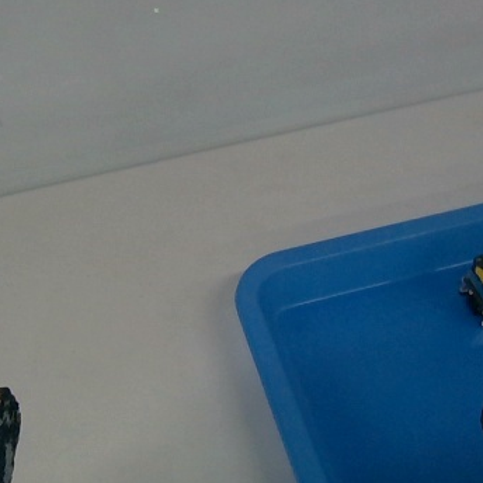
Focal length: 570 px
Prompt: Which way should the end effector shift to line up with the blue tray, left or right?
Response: Relative to the gripper, the blue tray is on the right.

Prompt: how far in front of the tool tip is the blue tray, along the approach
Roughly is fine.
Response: The blue tray lies ahead of the gripper tips, along the gripper axis, by 7 inches.

